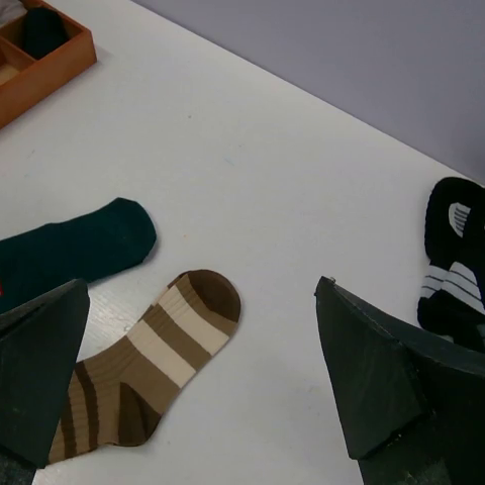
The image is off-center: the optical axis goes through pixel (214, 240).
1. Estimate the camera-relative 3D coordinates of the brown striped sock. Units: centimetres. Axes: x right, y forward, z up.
-8.5, 36.9, -13.8
